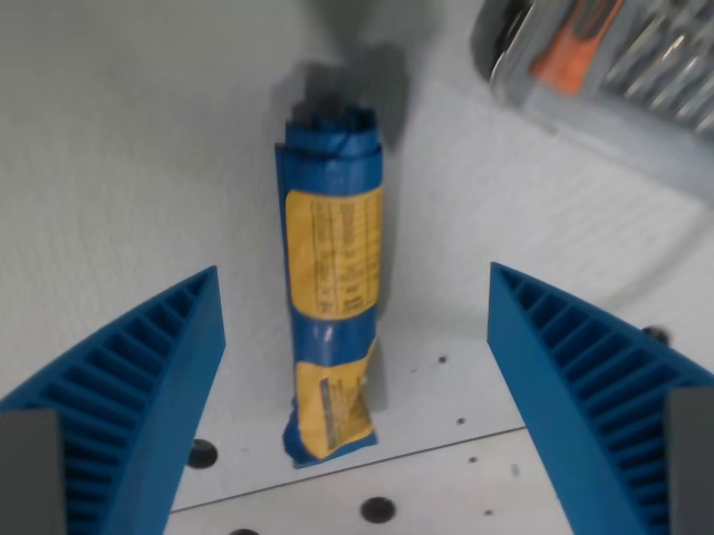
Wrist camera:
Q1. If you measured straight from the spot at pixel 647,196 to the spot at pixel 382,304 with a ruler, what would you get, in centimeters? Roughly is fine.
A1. Roughly 11 centimeters in a straight line.

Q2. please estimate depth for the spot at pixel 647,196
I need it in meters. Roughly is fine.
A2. Roughly 0.27 meters.

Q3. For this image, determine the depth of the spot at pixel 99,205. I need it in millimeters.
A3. I'd say 262 millimeters.

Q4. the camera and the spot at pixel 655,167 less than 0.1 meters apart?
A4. Nope.

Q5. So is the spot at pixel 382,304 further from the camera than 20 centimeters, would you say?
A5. Yep.

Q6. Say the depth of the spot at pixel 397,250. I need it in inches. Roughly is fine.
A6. Somewhere near 11 inches.

